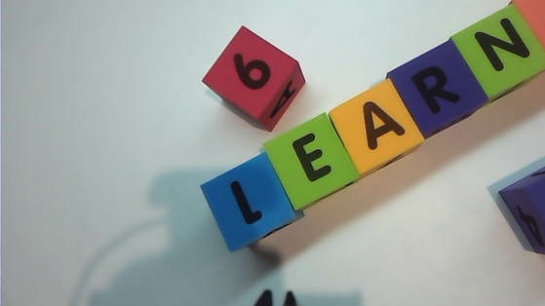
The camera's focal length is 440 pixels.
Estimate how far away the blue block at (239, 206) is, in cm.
29.5
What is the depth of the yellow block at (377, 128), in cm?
30.1
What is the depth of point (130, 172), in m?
0.361
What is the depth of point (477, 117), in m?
0.344
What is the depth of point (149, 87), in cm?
37.2
